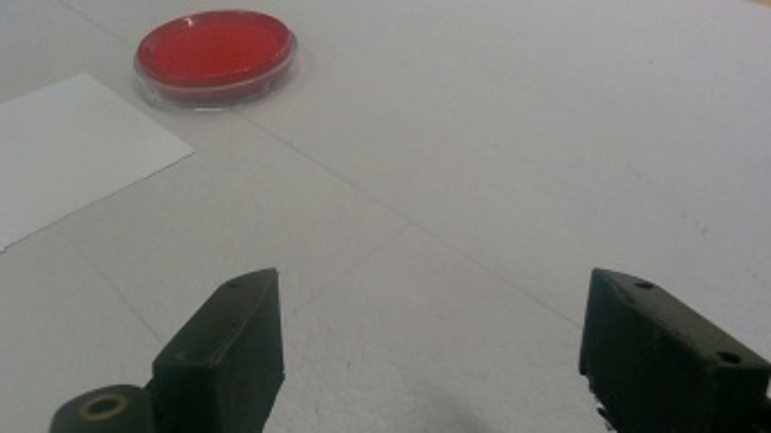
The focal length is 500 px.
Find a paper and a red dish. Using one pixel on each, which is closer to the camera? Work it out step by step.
Paper: pixel (5, 162), depth: about 21.2 cm
Red dish: pixel (217, 56), depth: about 24.5 cm
Comparison: 21.2 < 24.5
Answer: paper
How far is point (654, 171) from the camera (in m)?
0.204
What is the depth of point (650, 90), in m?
0.245
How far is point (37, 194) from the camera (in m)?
0.198
